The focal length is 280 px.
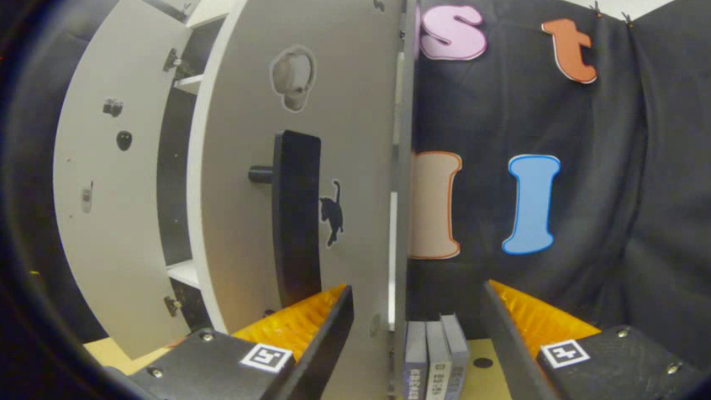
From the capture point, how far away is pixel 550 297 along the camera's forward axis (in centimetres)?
64.2

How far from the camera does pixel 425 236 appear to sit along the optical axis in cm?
69.1

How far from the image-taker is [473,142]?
0.627 meters

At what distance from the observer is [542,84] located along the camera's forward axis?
552mm

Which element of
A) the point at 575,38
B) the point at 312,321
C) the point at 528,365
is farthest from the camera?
the point at 575,38

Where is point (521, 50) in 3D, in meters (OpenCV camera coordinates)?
(0.457, -0.488, 0.550)

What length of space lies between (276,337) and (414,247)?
0.641 meters

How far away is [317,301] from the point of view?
13.3 cm

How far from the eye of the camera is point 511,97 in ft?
1.909

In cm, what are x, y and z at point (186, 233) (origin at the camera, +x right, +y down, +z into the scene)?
(-42.5, 10.1, 57.5)

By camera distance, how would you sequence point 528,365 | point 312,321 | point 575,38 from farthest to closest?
point 575,38
point 312,321
point 528,365

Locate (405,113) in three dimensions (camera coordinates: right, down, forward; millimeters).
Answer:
(61, -125, 322)

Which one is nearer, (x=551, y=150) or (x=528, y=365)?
(x=528, y=365)

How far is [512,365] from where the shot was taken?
0.242 ft

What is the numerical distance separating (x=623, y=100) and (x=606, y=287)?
2.455 ft

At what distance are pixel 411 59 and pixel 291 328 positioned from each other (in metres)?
0.363

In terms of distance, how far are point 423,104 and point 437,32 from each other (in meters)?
0.261

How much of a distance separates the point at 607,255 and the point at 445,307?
0.574 metres

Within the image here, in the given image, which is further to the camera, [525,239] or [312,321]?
[525,239]

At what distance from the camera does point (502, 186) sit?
0.628 metres

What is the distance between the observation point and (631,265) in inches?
19.91

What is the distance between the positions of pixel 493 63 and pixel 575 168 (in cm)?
41.8
